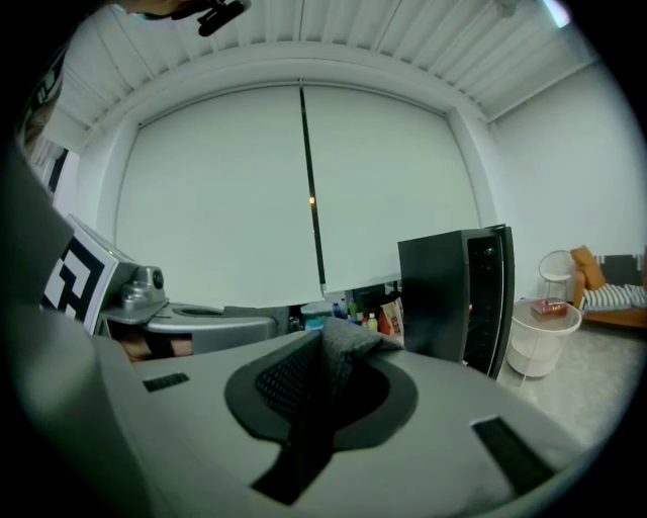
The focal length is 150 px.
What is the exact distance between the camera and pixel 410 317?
0.667 metres

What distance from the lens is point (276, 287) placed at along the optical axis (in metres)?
0.856

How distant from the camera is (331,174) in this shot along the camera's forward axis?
91.6 cm

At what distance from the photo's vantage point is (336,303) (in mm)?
1295

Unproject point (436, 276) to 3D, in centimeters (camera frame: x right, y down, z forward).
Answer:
(43.3, 7.7, 50.9)

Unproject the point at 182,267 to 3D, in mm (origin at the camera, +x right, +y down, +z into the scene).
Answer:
(-893, 69, 757)

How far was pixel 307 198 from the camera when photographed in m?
0.893

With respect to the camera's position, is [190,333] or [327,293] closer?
[190,333]

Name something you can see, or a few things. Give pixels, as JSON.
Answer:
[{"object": "similar grey strap", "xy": [338, 349]}]

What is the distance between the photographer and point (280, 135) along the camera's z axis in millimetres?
869

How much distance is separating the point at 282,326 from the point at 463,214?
1.764 metres

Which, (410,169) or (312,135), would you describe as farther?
(410,169)

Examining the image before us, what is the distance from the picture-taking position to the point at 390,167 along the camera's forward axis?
994 mm

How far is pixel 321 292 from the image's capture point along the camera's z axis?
89.8 cm

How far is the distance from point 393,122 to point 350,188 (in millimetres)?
872

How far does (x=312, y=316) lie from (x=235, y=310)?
4.602 feet

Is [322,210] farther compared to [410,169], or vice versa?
[410,169]

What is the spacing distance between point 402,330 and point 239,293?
3.548 feet
